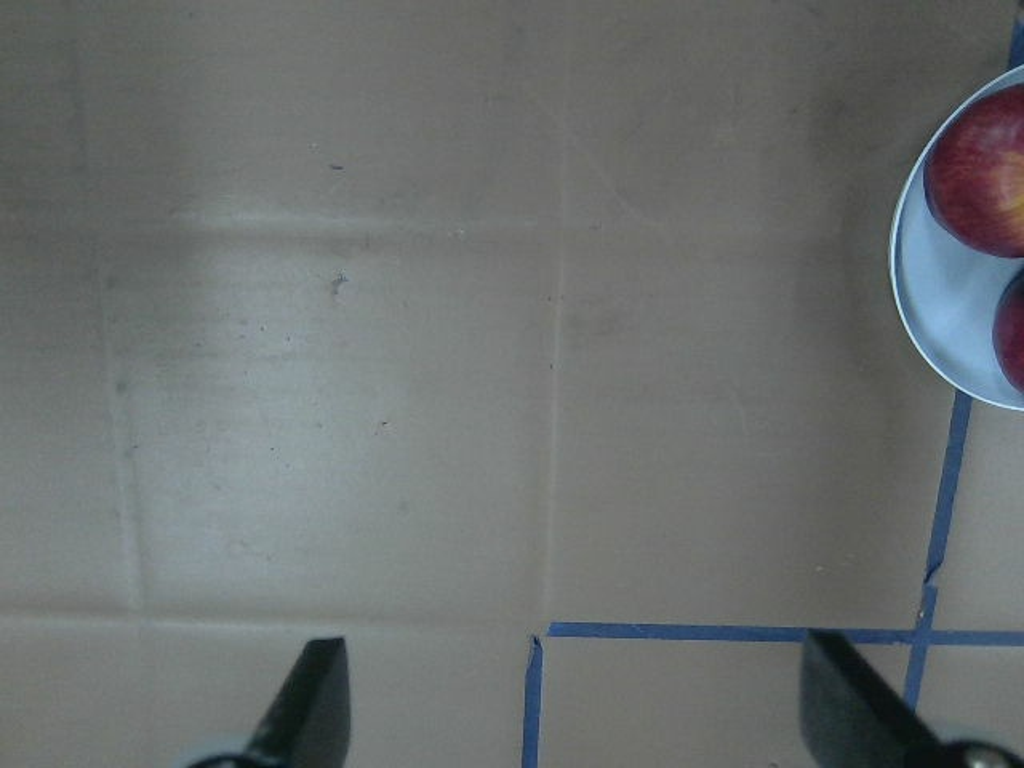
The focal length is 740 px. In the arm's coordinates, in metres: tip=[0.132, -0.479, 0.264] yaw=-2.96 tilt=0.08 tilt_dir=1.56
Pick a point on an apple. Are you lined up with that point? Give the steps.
Apple: pixel (976, 160)
Where the gripper would land: (545, 406)
Offset right in the image ≈ 0.194 m
Offset up in the image ≈ 0.123 m
Image right, in the arm's axes = (cos(yaw), sin(yaw)) = (cos(-2.96), sin(-2.96)) = (-0.984, -0.181)
Image up, in the arm's axes = (-sin(yaw), cos(yaw)) = (0.181, -0.984)
Move = offset right * image right + offset up * image up = 0.194 * (-0.984, -0.181) + 0.123 * (0.181, -0.984) = (-0.169, -0.156) m
New position = tip + move = (0.132, -0.479) + (-0.169, -0.156) = (-0.037, -0.635) m
Length of the move = sqrt((-0.169)^2 + (-0.156)^2) = 0.230 m
Lined up (within 0.02 m)? 0.230 >= 0.02, so no
